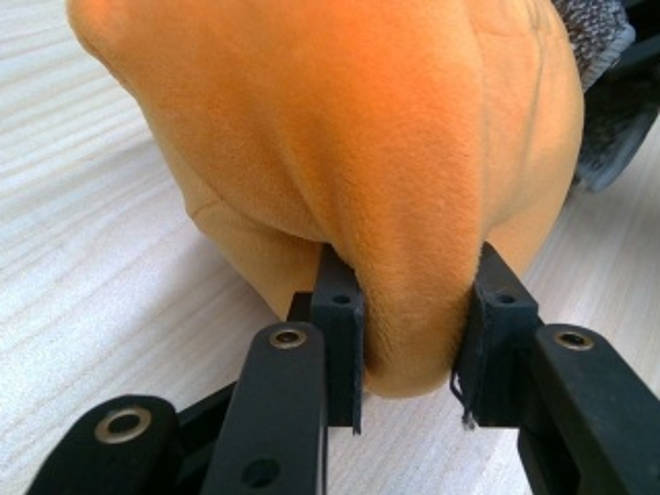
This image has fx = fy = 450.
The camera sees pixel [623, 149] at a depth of 18 cm.
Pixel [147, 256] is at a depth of 16 cm.
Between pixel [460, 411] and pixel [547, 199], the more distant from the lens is pixel [460, 411].
